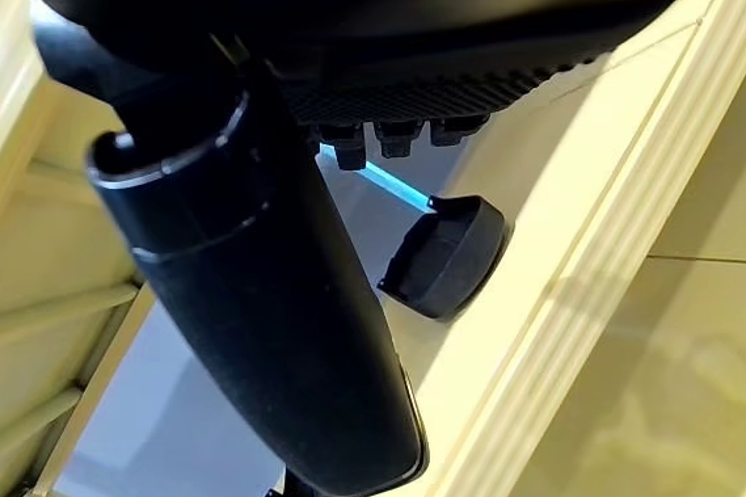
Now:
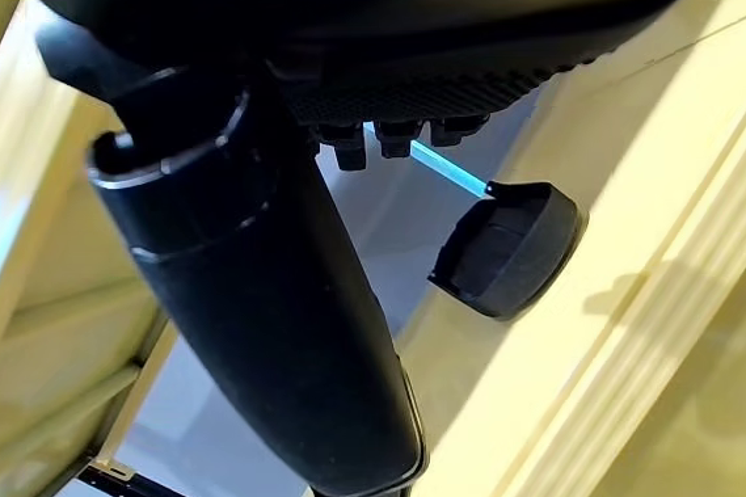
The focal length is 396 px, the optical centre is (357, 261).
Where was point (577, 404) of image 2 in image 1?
[506, 389]
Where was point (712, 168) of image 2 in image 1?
[609, 179]
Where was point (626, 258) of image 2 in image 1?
[544, 259]
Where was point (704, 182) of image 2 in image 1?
[603, 192]
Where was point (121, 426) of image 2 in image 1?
[60, 455]
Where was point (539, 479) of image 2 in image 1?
[475, 460]
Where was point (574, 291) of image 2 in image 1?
[504, 290]
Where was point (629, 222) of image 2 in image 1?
[547, 227]
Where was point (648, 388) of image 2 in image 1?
[564, 371]
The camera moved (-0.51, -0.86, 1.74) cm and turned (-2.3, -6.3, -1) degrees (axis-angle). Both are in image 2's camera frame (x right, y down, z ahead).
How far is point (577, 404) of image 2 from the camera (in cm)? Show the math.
In image 1: (506, 389)
Lens distortion: small
Corrected for the turn = (506, 389) rotated by (2.3, 6.3, 1) degrees = (554, 380)
Disparity in y = 380 - 404 = -24 px
Pixels from centre = 380 - 261 = 119 px
Depth = (focal length × move down - pixels from centre × move ahead) / disparity = (396 × (-0.86) - 119 × 1.74) / (-24) = (-340.56 - 207.06) / (-24) = -547.62 / (-24) = 22.8 cm
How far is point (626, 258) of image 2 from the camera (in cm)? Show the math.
In image 1: (544, 259)
Lens distortion: small
Corrected for the turn = (544, 259) rotated by (2.3, 6.3, 1) degrees = (601, 246)
Disparity in x = 601 - 626 = -25 px
Pixels from centre = 601 - 357 = 244 px
Depth = (focal length × move right - pixels from centre × move ahead) / disparity = (396 × (-0.51) - 244 × 1.74) / (-25) = (-201.96 - 424.56) / (-25) = -626.52 / (-25) = 25.1 cm
